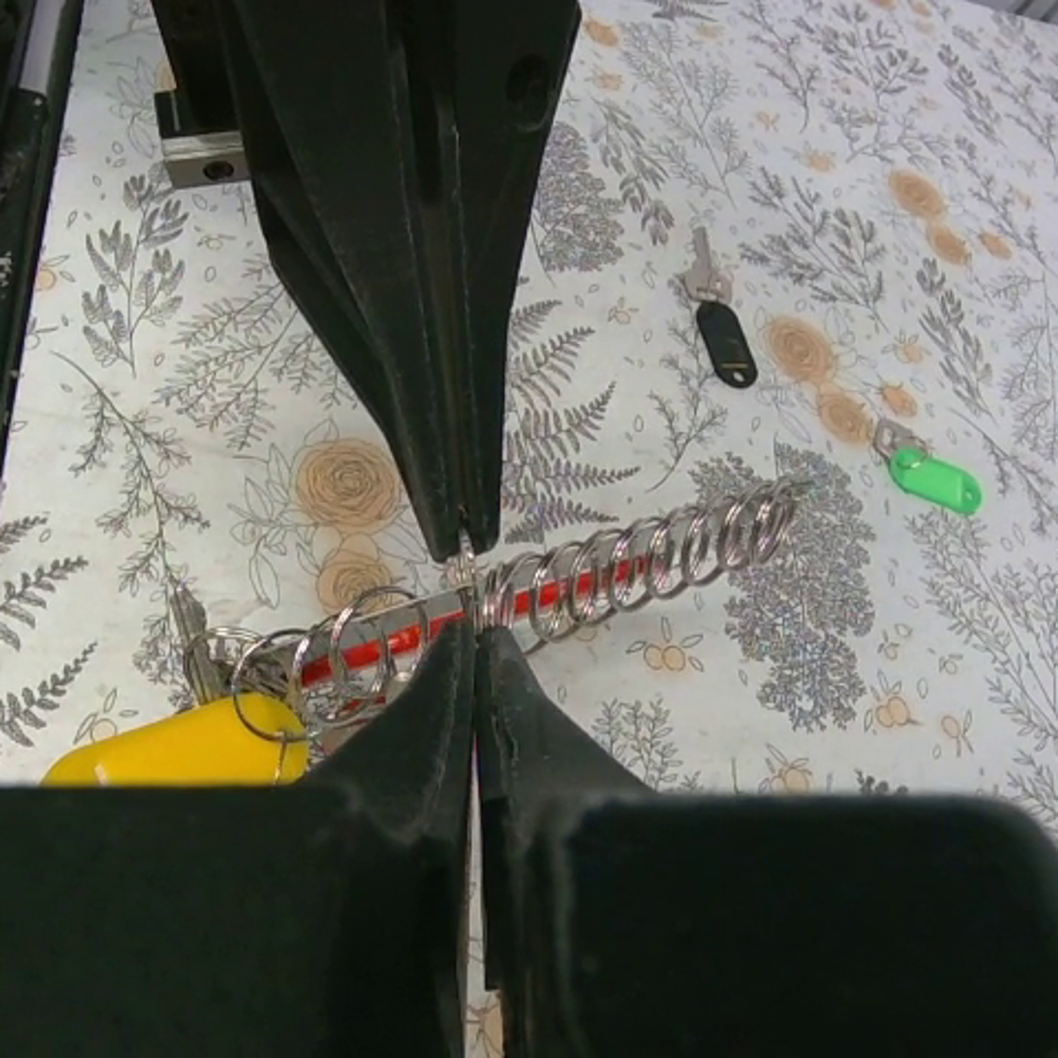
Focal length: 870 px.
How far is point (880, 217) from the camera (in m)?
0.487
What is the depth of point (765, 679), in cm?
32.2
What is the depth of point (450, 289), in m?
0.138
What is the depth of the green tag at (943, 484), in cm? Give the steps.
Physical span ≈ 4.8 cm
Edges: (890, 461), (981, 501)
Apparent span = √((981 − 890)² + (501 − 461)²) = 99 px
Depth = focal length × physical span / apparent span = 870 × 4.8 / 99 = 42.2 cm
